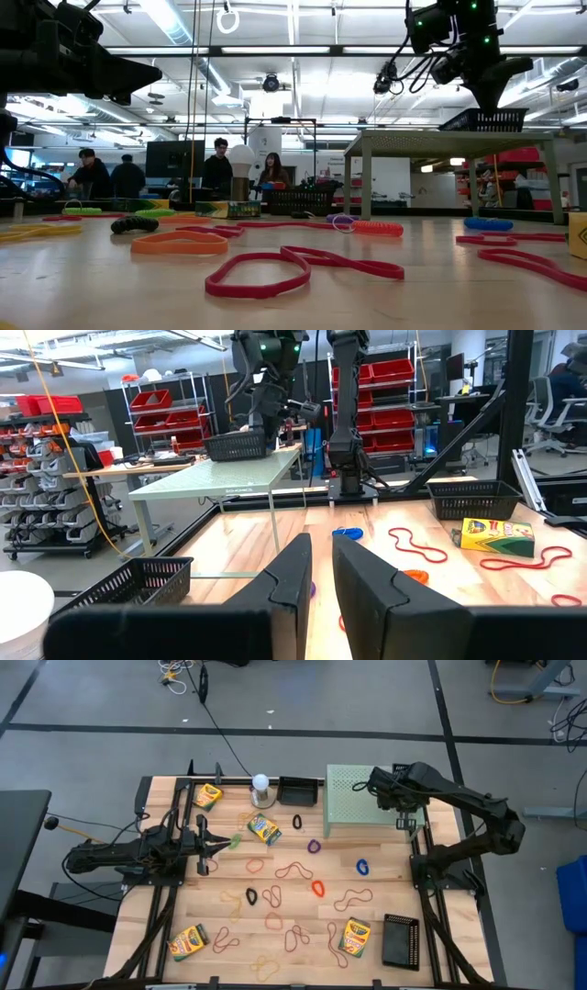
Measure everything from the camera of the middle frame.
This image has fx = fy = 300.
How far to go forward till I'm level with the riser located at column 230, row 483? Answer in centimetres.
34 centimetres

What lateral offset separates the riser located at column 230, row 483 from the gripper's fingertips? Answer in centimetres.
left 11 centimetres

